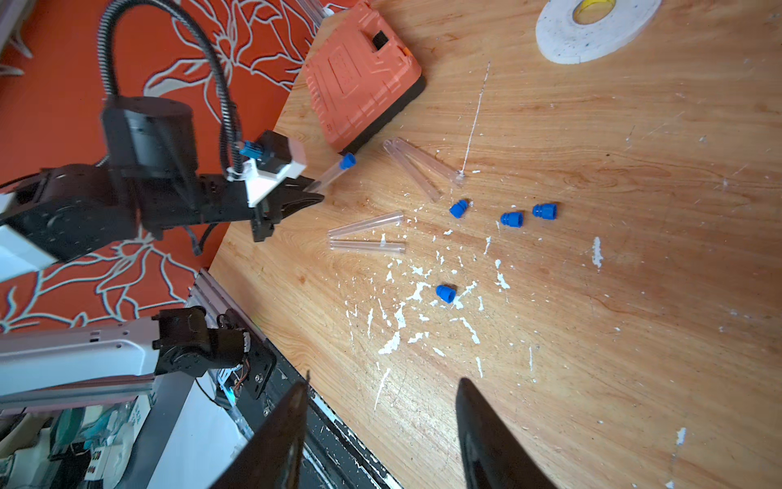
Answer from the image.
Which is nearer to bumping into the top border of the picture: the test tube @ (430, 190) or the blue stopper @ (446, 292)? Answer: the test tube
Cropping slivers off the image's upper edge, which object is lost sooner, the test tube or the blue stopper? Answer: the test tube
